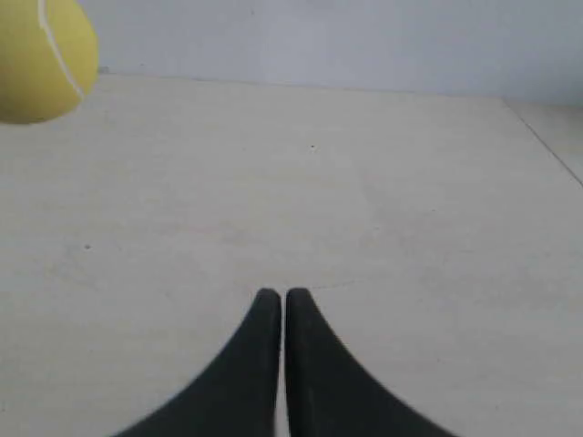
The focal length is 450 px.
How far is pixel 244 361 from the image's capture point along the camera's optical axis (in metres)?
0.080

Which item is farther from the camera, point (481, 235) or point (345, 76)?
point (345, 76)

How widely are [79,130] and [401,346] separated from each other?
40.9 centimetres

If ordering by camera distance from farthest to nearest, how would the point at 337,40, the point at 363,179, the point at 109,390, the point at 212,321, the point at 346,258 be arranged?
the point at 337,40 → the point at 363,179 → the point at 346,258 → the point at 212,321 → the point at 109,390

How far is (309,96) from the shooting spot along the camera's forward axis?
63.7 centimetres

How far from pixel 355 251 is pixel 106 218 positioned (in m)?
0.214

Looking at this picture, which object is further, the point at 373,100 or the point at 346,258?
the point at 373,100

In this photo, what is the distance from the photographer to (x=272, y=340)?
0.088 m

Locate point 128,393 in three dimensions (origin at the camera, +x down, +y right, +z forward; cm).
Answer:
(11.2, -9.3, 26.2)

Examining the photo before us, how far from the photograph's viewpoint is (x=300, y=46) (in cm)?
62.5

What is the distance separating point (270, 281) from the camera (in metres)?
0.341

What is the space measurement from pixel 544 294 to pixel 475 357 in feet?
0.320

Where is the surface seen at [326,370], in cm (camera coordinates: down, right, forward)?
(2.9, 0.6, 7.7)

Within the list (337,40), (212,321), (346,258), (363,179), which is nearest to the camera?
(212,321)

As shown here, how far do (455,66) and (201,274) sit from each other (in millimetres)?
492

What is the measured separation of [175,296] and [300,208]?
146 mm

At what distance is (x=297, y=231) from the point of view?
0.392 m

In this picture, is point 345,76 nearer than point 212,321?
No

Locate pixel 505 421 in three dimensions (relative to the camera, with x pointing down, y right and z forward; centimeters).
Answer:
(13.0, 12.7, 26.7)

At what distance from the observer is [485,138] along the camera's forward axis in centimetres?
57.1

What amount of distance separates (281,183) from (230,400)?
38.8cm

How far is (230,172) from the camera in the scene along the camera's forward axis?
0.461 m

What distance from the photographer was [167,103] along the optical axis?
58.3cm
